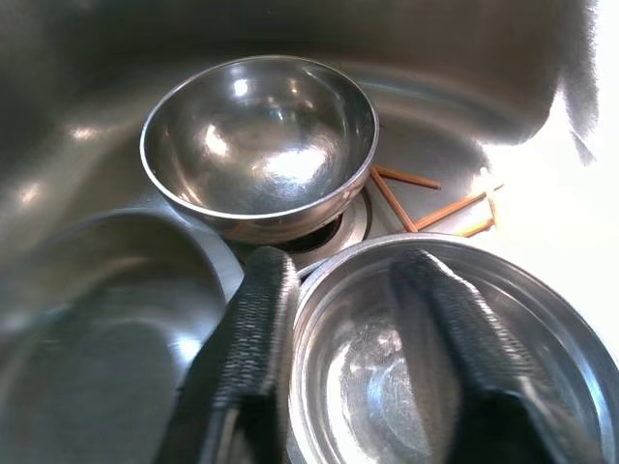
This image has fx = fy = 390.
(1) Which would the camera see as farther away: the spot at pixel column 185, row 306 or the deeper bowl at column 260, row 144?
Solution: the deeper bowl at column 260, row 144
(2) I'd like the distance from the camera to the spot at pixel column 608, row 126. Report lengths in cm. Round it.
Solution: ~21 cm
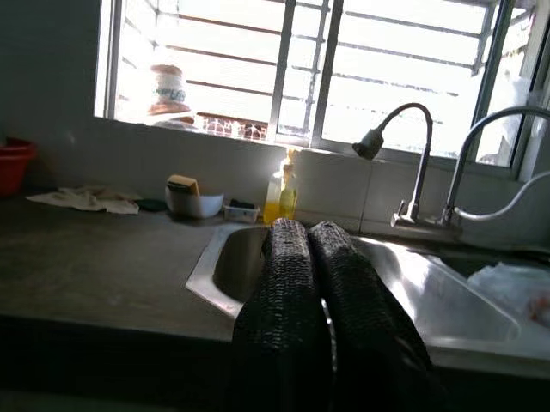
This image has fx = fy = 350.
(3) Which would the camera see as farther away: the spot at pixel column 171, row 232 or the spot at pixel column 410, row 80?
Solution: the spot at pixel column 410, row 80
(4) I'd like the distance from the camera to the spot at pixel column 228, row 239. Report lengths in cm. Round it.
Solution: ~64 cm
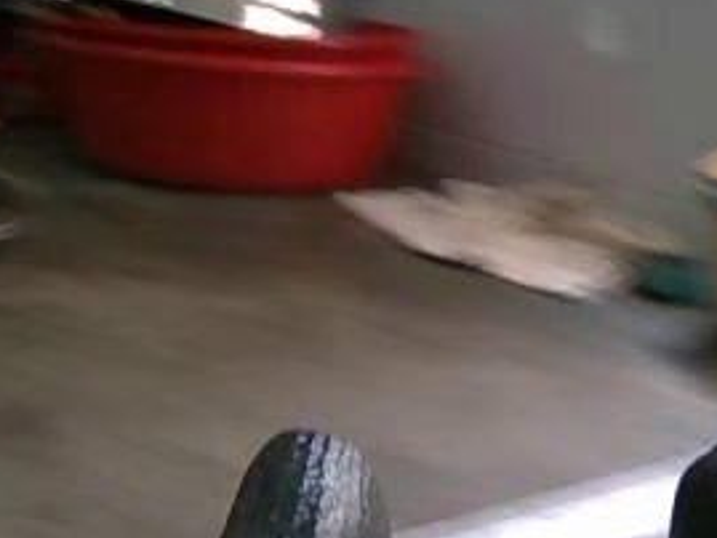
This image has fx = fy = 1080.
(5) Which would the camera see as farther away: the spot at pixel column 147, row 315 or the spot at pixel column 83, row 419?
Solution: the spot at pixel column 147, row 315
(6) I'd like the distance from the camera to the spot at pixel column 689, row 518. Report lengths in cm. Round it.
Solution: ~10 cm
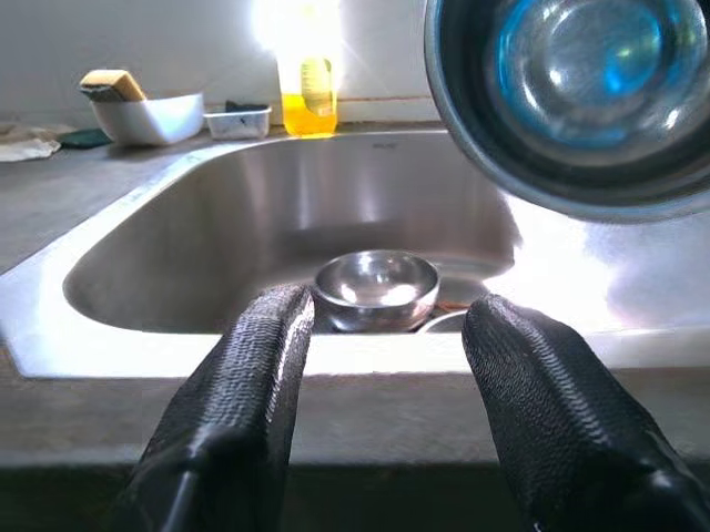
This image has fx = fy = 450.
(7) Which would the camera see as farther away: the spot at pixel column 11, row 193 or the spot at pixel column 334, row 231?
Solution: the spot at pixel column 334, row 231
(8) I'd like the distance from the camera to the small steel bowl at column 375, row 289. Report lengths in cm. Round it.
Solution: ~54 cm
